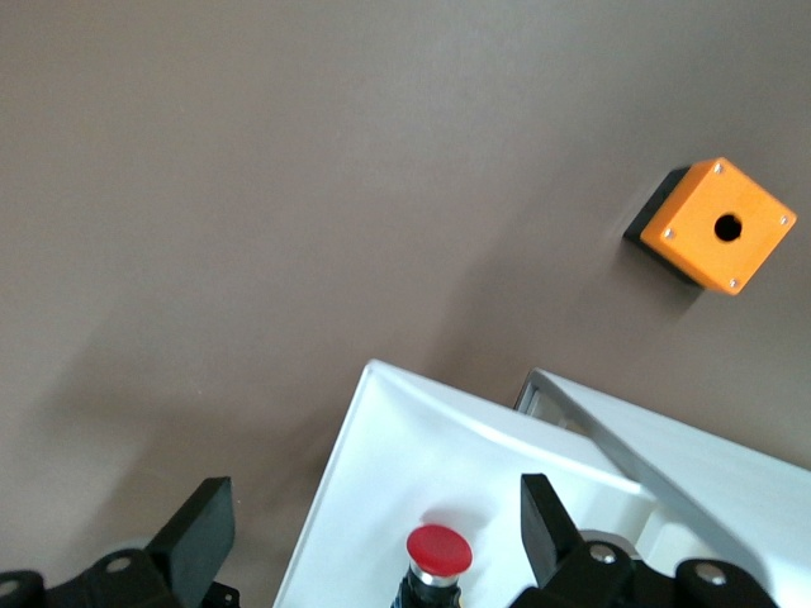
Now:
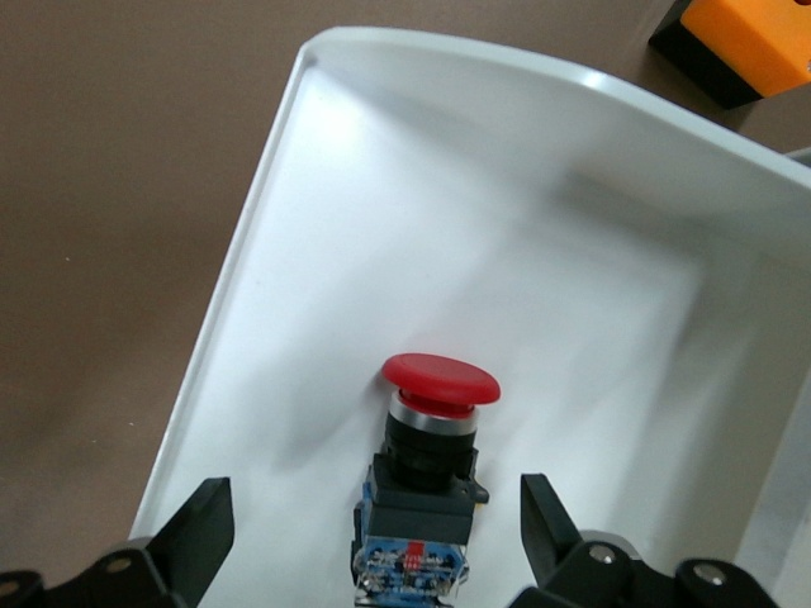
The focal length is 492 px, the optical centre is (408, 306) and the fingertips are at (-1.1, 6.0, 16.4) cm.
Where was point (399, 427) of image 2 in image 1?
[415, 578]
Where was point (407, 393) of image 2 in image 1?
[420, 563]
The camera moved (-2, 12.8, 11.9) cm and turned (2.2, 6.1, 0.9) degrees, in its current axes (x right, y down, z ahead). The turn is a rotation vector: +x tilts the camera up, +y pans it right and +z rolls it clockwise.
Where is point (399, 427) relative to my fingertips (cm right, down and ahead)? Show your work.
In image 1: (415, 578)
Lens distortion: small
Corrected for the turn = (415, 578) rotated by (-2.2, -6.1, -0.9) degrees = (367, 605)
Shift in y = 605 − 427 = 178 px
Pixels from centre = 605 − 306 = 299 px
Depth = (focal length × move down − pixels from centre × move ahead) / shift = (492 × 12.8 − 299 × 11.9) / 178 = (6297.6 − 3558.1) / 178 = 2739.5 / 178 = 15.4 cm
Right of the camera = (x − centre x) × depth / focal length = (399 − 408) × 15.4 / 492 = -0.3 cm
Down from the camera = (y − centre y) × depth / focal length = (427 − 306) × 15.4 / 492 = 3.8 cm
Offset = (right, down, depth) − fingertips = (-0.3, 3.8, 15.4) − (-1.1, 6.0, 16.4) = (0.8, -2.2, -1.0) cm
Would the fingertips close on that exact spot? no
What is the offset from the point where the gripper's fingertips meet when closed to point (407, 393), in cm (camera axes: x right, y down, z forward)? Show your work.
In image 1: (420, 563)
Lens distortion: small
Corrected for the turn = (420, 563) rotated by (-2.2, -6.1, -0.9) degrees = (372, 588)
Shift in y = 588 − 393 = 195 px
Pixels from centre = 588 − 306 = 282 px
Depth = (focal length × move down − pixels from centre × move ahead) / shift = (492 × 12.8 − 282 × 11.9) / 195 = (6297.6 − 3355.8) / 195 = 2941.8 / 195 = 15.1 cm
Right of the camera = (x − centre x) × depth / focal length = (407 − 408) × 15.1 / 492 = 0.0 cm
Down from the camera = (y − centre y) × depth / focal length = (393 − 306) × 15.1 / 492 = 2.7 cm
Offset = (right, down, depth) − fingertips = (0.0, 2.7, 15.1) − (-1.1, 6.0, 16.4) = (1.1, -3.3, -1.3) cm
Would the fingertips close on that exact spot? no
